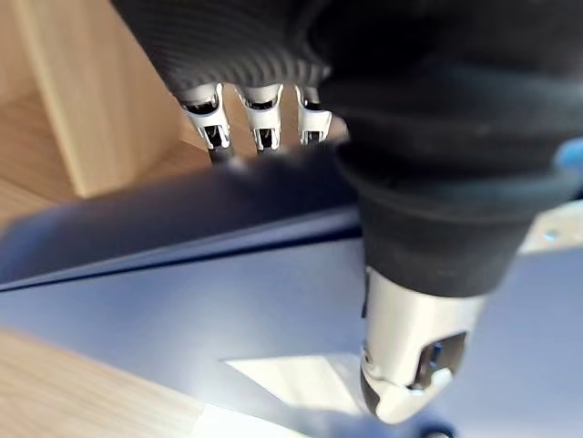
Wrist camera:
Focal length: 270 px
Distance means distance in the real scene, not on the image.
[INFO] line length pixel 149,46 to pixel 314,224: 63 mm
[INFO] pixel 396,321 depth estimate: 67 mm
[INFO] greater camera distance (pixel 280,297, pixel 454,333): Pixel 280,297
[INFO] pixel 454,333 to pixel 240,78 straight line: 86 mm
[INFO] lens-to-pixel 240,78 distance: 81 mm
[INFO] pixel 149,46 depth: 72 mm
